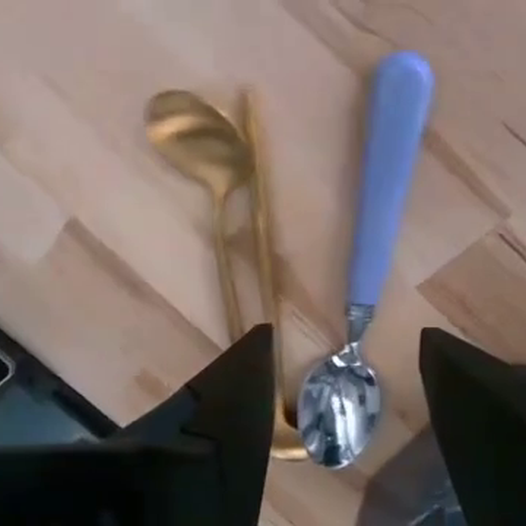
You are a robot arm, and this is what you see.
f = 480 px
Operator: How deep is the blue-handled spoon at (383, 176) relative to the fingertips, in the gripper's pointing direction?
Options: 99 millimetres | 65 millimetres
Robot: 65 millimetres
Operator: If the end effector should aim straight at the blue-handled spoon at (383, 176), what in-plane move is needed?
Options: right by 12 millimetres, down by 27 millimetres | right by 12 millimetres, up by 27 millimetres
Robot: right by 12 millimetres, up by 27 millimetres
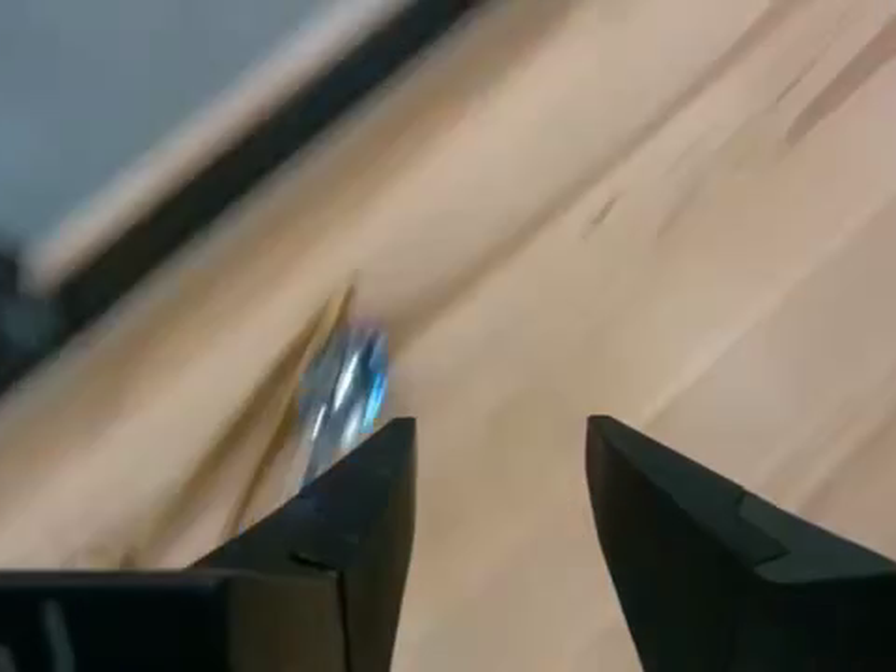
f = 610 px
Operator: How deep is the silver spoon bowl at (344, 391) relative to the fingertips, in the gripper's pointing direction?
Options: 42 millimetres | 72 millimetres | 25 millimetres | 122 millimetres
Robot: 122 millimetres
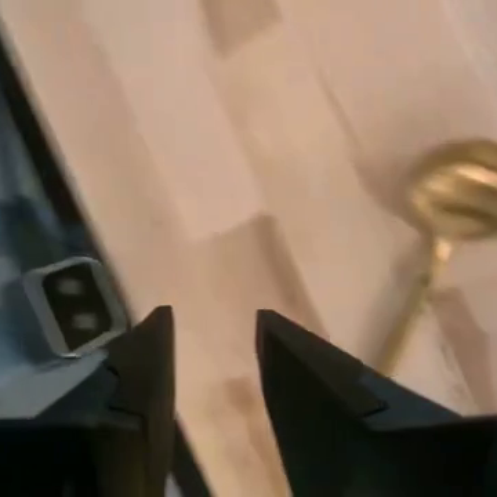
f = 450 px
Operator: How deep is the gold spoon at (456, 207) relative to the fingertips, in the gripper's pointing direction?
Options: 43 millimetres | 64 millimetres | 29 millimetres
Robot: 64 millimetres
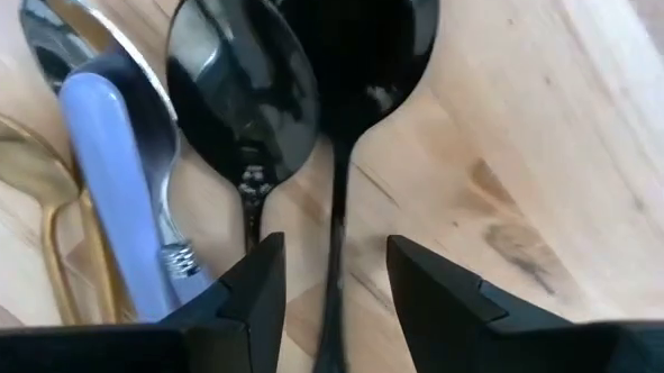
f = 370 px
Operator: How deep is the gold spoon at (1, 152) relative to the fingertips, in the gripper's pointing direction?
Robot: 12 millimetres
